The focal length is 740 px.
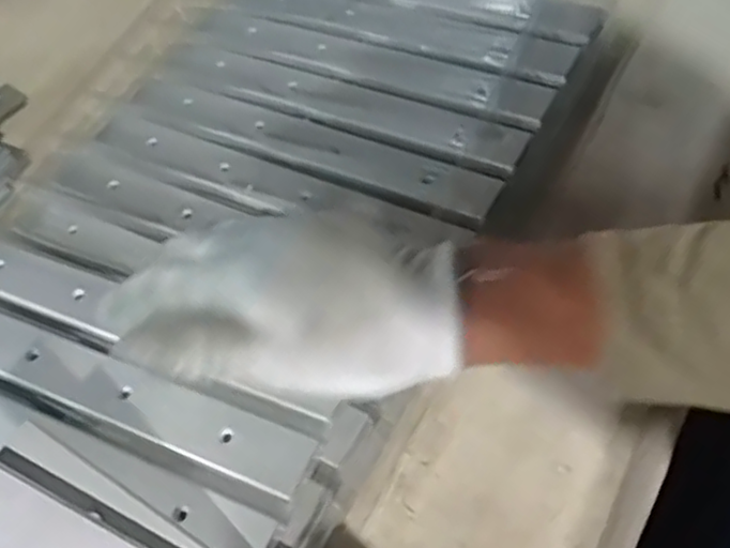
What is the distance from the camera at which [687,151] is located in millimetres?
445

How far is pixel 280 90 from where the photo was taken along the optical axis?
0.48 metres

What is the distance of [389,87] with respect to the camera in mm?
473

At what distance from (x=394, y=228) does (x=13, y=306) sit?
0.685 ft

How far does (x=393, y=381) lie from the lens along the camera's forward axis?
29.6cm

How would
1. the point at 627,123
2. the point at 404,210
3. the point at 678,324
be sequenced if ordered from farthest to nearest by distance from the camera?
the point at 627,123 > the point at 404,210 > the point at 678,324

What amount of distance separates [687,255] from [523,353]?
75 mm

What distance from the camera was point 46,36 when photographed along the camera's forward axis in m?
0.60

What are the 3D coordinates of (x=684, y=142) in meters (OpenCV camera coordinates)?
(0.194, -0.079, 0.449)

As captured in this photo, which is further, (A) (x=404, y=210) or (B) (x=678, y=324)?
(A) (x=404, y=210)

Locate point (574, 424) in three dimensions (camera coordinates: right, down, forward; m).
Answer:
(0.104, 0.075, 0.367)

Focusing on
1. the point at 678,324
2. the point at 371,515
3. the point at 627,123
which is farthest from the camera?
the point at 627,123

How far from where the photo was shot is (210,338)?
0.29 m

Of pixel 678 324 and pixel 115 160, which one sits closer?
pixel 678 324

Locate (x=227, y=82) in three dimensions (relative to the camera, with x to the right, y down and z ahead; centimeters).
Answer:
(-9.1, -12.7, 49.2)

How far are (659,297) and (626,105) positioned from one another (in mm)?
225

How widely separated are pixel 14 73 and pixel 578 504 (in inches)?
20.24

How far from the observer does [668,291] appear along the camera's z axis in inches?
11.14

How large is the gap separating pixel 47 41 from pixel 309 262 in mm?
418

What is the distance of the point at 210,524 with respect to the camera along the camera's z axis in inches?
12.61

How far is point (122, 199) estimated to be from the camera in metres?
0.45

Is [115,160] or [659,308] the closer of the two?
[659,308]

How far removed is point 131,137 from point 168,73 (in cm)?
5.8
